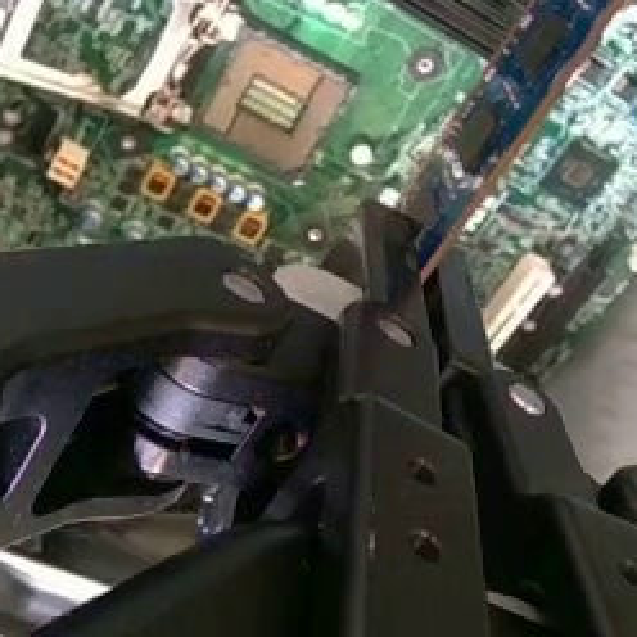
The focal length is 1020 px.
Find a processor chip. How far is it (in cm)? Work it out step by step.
Location: (276, 101)
Edge pixels: (222, 76), (324, 130)
Apparent size = sqrt((324 - 222)**2 + (130 - 76)**2) = 115 px
Real size ~ 3.9 cm
Distance from the camera = focal length * real size / apparent size = 1020 * 3.9 / 115 = 34.6 cm
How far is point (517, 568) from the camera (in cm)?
10.0
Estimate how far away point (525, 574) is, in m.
0.098
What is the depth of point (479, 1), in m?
0.330
